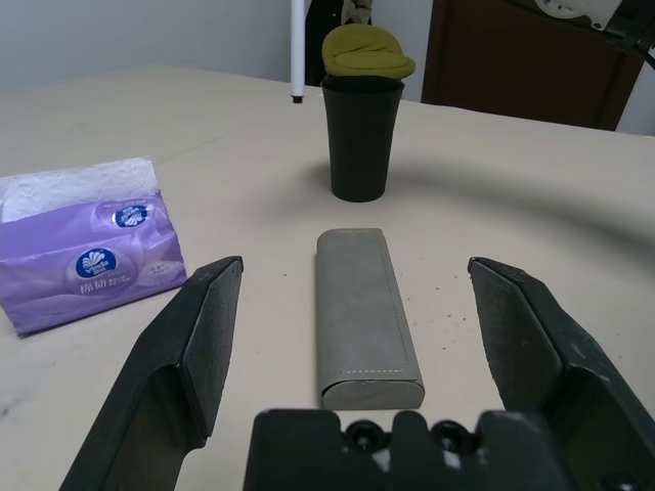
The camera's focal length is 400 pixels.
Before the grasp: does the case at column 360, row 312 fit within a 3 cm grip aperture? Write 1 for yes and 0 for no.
0
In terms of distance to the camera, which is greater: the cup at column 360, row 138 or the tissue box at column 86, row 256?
cup
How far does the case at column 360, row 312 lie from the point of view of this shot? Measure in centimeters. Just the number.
26
